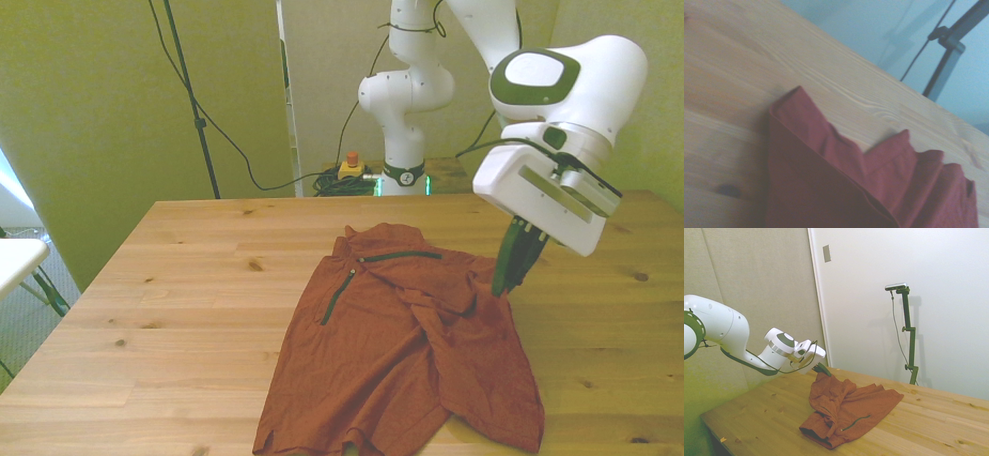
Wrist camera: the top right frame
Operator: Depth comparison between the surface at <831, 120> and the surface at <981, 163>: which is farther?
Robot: The surface at <981, 163>
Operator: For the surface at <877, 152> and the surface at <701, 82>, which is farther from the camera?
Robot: The surface at <877, 152>
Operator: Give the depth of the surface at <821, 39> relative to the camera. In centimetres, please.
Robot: 35.5 centimeters
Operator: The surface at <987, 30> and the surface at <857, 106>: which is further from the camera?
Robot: The surface at <987, 30>
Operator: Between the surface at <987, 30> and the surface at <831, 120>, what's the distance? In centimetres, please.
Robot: 59.2 centimeters
